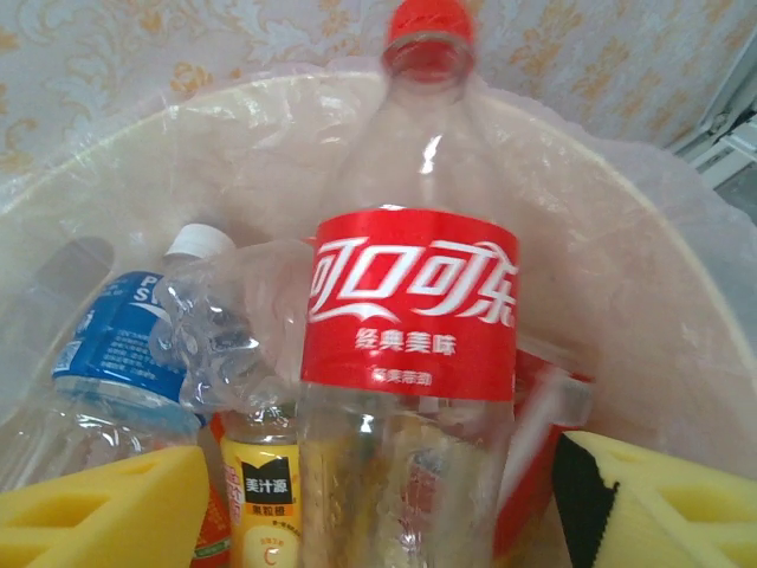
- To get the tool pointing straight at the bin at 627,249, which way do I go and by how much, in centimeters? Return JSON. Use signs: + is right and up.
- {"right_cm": 7.6, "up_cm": 2.0}
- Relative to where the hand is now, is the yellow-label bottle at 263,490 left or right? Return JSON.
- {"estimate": "left"}
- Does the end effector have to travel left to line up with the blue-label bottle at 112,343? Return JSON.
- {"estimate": true}
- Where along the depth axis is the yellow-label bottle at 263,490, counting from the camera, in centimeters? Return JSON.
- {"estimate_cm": 20.2}
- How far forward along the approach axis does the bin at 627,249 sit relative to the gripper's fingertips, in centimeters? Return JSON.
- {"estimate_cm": 6.5}
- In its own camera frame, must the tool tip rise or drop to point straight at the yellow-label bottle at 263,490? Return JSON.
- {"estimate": "down"}
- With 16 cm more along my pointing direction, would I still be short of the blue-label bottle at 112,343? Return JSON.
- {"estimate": false}
